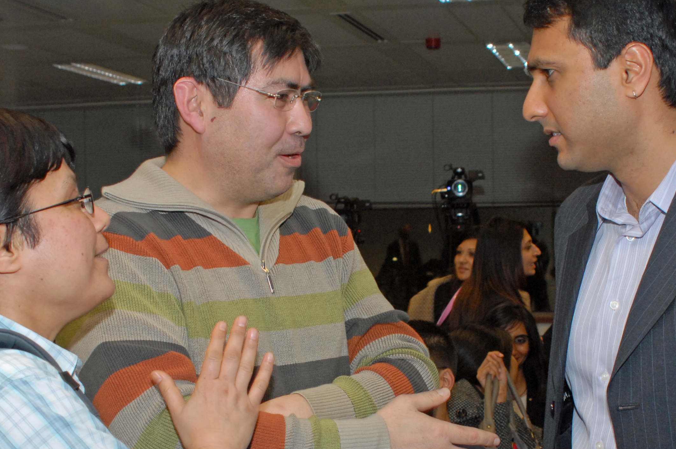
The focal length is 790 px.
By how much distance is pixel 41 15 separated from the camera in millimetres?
5618

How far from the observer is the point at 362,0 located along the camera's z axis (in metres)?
5.31

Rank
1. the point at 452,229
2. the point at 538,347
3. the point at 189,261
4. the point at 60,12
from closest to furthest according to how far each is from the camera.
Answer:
the point at 189,261 → the point at 538,347 → the point at 60,12 → the point at 452,229

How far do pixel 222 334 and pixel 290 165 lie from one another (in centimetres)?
43

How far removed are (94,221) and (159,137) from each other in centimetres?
42

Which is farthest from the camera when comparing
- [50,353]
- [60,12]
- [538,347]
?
[60,12]

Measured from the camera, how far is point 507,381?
2.70m

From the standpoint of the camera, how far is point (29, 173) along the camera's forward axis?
3.27 feet

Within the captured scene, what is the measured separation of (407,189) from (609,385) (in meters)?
7.20

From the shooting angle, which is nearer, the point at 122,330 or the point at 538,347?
the point at 122,330

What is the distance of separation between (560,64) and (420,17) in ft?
14.6

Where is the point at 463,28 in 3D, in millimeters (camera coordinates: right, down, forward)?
(957, -1485, 5994)

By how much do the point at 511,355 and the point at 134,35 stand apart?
14.1 ft

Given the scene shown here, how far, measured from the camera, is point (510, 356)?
9.95 ft

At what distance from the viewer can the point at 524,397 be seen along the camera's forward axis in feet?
11.1

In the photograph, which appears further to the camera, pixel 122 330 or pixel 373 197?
pixel 373 197

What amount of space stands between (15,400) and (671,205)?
3.32 feet

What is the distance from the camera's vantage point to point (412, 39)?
636cm

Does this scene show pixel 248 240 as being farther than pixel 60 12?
No

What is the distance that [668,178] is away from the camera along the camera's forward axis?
135 cm

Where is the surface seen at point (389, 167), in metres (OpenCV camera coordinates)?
(0.56, -0.61, 8.48)

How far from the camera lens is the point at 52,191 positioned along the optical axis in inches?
40.4

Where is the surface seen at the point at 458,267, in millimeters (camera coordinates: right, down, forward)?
(778, 278, 5028)
